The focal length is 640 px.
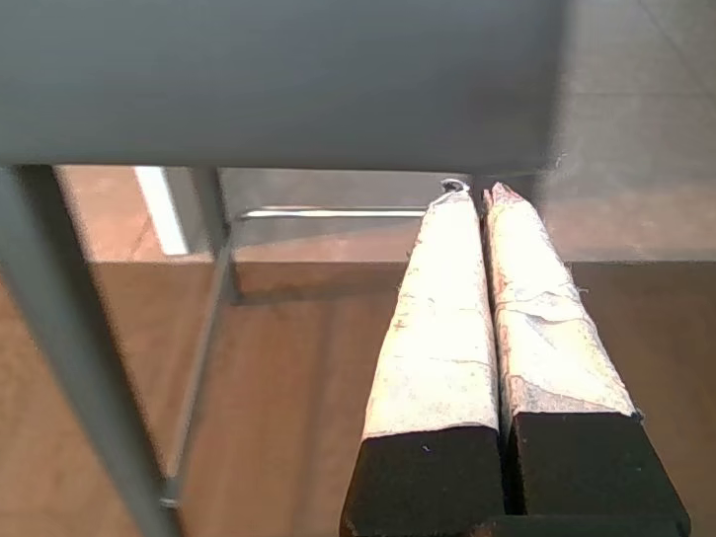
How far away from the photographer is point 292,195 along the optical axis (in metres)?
1.234

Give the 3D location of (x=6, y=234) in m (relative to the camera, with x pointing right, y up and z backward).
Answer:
(-0.231, 0.023, -0.444)

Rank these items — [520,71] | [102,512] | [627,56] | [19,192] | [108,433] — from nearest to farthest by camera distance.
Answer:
1. [520,71]
2. [19,192]
3. [108,433]
4. [102,512]
5. [627,56]

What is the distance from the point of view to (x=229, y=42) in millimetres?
332

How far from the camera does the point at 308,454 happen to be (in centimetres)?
84.4

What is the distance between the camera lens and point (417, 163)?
14.66 inches

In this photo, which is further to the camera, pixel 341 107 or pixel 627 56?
pixel 627 56

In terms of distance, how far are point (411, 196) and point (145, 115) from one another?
876 mm

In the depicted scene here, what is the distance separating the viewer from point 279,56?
335mm

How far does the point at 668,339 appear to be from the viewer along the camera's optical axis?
932 mm

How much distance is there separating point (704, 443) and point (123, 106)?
0.804 m

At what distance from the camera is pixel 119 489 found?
654 mm

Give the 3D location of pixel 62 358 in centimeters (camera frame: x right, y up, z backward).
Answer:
(-22.9, -7.0, -52.5)

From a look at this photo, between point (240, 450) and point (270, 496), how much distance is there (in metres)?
0.079

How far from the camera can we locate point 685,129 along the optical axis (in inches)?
52.74

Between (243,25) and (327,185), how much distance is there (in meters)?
0.931

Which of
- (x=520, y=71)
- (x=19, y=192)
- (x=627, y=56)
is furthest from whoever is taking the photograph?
(x=627, y=56)

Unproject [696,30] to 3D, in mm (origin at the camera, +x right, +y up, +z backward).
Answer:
(965, 680, -1700)

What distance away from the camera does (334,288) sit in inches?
41.40

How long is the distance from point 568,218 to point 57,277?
2.966ft

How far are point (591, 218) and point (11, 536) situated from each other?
0.990 m

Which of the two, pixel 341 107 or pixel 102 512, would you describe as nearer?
pixel 341 107

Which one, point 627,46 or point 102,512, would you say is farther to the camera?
point 627,46
